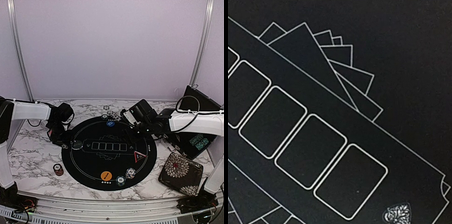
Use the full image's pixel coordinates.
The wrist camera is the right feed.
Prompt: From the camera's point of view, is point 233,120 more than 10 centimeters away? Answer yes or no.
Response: yes

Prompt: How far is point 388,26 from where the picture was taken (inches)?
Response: 8.5 inches

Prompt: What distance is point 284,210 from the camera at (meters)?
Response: 0.195 meters

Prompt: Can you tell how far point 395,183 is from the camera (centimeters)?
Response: 19.5 centimeters

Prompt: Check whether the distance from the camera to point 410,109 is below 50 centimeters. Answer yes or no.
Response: yes

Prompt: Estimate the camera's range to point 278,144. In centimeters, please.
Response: 20.3 centimeters

